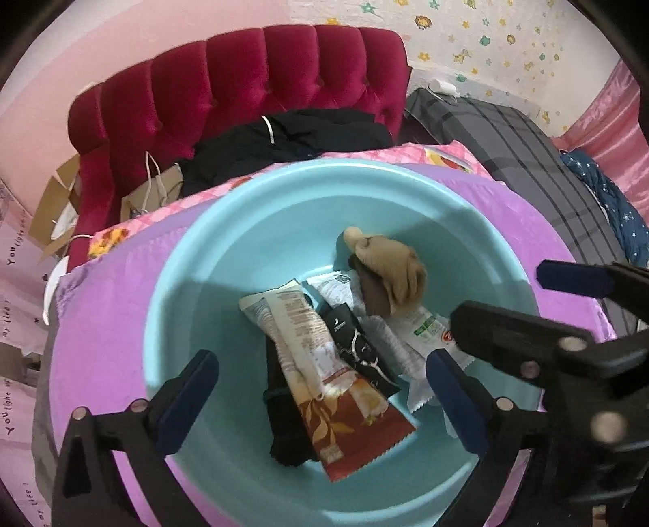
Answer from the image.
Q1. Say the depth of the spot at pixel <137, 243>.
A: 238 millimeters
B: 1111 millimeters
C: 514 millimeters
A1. A

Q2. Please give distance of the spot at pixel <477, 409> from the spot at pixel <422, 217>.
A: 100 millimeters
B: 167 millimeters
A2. B

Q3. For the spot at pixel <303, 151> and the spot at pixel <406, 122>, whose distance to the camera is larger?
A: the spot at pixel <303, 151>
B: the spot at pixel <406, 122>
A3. B

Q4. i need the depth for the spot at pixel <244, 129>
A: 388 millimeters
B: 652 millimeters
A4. B

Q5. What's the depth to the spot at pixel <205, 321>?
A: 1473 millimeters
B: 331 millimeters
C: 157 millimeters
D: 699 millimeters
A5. C

